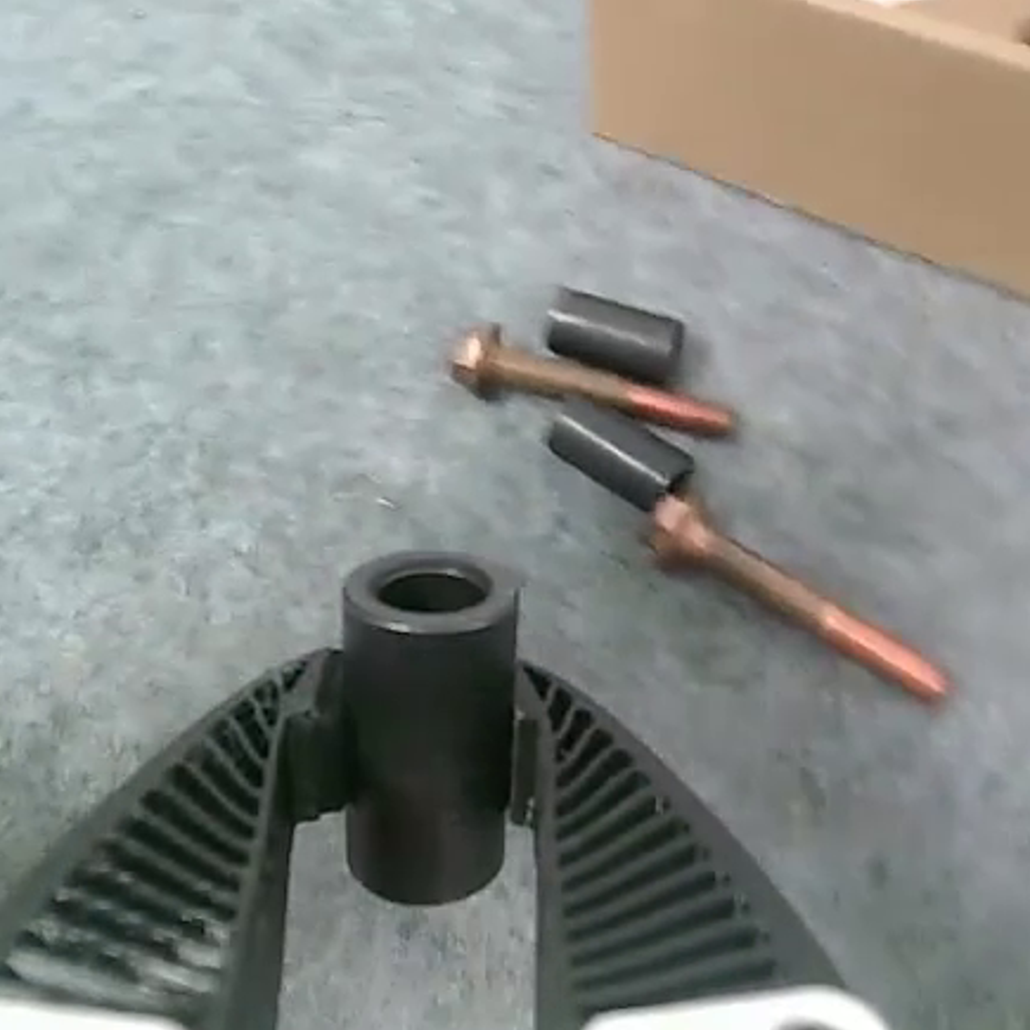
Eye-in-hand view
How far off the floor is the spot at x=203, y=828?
Its height is 5.5 inches.
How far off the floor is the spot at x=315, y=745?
It's 4.9 inches up.
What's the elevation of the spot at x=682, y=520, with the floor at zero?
Its height is 0.7 inches.
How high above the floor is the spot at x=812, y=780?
It's 0.0 inches up.
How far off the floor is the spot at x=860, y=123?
Its height is 1.5 inches.
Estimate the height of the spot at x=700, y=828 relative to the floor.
Its height is 5.3 inches.
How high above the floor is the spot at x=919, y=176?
It's 1.1 inches up.
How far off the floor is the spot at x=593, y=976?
Its height is 5.7 inches.
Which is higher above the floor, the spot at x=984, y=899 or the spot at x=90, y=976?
The spot at x=90, y=976 is higher.
